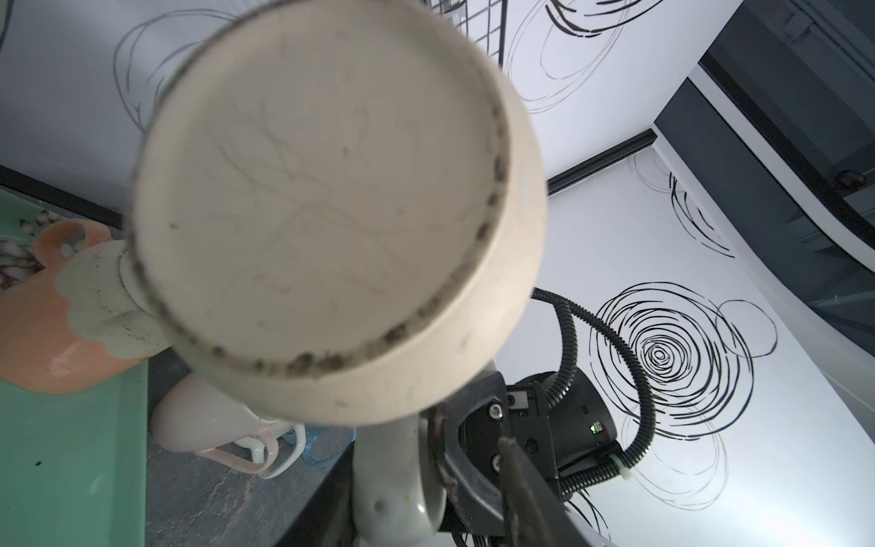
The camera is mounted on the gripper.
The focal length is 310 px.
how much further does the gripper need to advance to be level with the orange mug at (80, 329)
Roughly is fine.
~11 cm

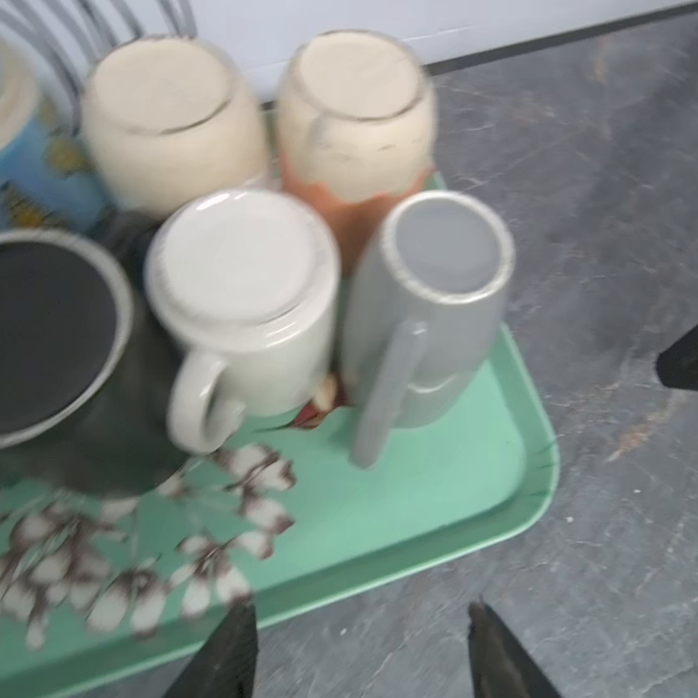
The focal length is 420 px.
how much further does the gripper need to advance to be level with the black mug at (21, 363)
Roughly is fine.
~7 cm

